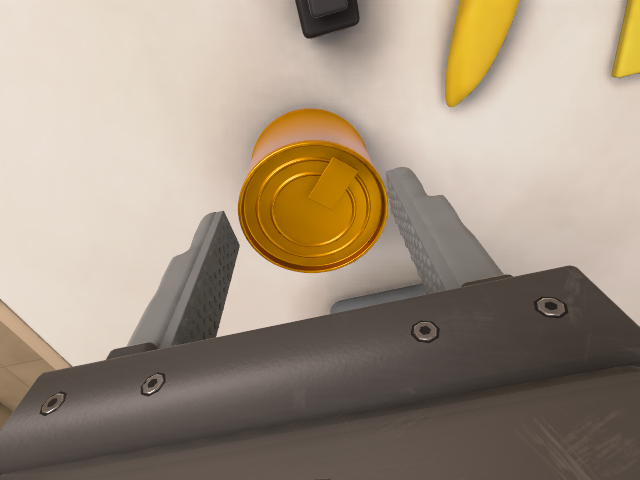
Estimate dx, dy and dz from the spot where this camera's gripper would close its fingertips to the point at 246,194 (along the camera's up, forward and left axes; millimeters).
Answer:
(9, 12, 30)

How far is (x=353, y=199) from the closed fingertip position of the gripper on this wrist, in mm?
27

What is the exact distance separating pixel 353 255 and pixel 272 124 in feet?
0.289

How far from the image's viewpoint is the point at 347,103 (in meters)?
0.199

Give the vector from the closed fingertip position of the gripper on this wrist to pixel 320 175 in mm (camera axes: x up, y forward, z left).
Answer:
(17, 8, -5)

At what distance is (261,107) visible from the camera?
0.198m

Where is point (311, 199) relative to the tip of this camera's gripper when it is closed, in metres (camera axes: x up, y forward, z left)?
(0.006, 0.013, -0.001)

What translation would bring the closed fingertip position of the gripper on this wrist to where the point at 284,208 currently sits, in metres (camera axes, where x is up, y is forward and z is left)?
(0.002, 0.017, 0.012)

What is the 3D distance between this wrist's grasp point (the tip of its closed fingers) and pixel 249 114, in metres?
0.085

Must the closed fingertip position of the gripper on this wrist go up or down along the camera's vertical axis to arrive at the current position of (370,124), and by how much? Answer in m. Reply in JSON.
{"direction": "up", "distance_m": 0.056}

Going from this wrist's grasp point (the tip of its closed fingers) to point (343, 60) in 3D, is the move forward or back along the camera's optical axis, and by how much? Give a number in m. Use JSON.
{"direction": "forward", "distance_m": 0.034}

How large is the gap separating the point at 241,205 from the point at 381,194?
0.222 feet

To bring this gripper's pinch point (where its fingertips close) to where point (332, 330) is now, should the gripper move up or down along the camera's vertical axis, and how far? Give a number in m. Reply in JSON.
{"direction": "down", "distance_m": 0.030}

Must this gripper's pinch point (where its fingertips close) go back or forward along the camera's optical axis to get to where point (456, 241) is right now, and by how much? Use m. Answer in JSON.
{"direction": "back", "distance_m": 0.058}

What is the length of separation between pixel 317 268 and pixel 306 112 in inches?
3.44

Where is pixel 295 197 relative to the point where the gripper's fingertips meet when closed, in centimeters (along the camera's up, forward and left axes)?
(0.7, 1.4, 0.7)

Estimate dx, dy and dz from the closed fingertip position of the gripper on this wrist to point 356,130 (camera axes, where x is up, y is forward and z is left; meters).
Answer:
(0.052, 0.051, -0.027)

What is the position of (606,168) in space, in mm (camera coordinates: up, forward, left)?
(48, 229, -191)

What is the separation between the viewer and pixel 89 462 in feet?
0.179

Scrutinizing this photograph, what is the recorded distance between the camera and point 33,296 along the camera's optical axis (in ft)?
0.887
